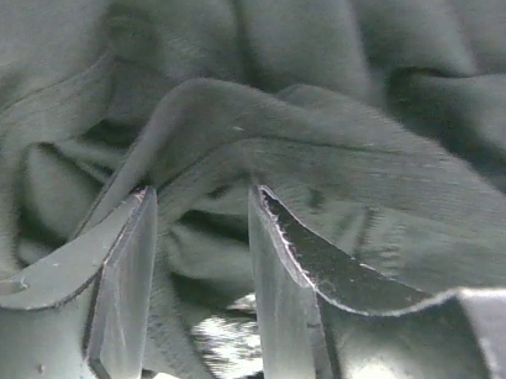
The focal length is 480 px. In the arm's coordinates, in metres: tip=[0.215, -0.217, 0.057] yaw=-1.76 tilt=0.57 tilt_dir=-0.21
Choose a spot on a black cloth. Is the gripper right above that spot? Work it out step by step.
Black cloth: at (189, 17)
Spot straight below the gripper: (200, 198)
Gap right in the image ≈ -0.003 m
Gap up in the image ≈ 0.053 m
Image right, in the arm's axes = (cos(yaw), sin(yaw)) = (cos(-1.76), sin(-1.76)) = (-0.188, -0.982)
Image up, in the arm's axes = (-sin(yaw), cos(yaw)) = (0.982, -0.188)
Move = gap right · image right + gap up · image up = -0.003 · (-0.188, -0.982) + 0.053 · (0.982, -0.188) = (0.053, -0.007) m
Goal = tip + move = (0.215, -0.217) + (0.053, -0.007) = (0.268, -0.224) m
Distance to move = √(0.053² + (-0.007)²) = 0.053 m
Lined up (within 0.02 m)? 0.053 ≥ 0.02, so no
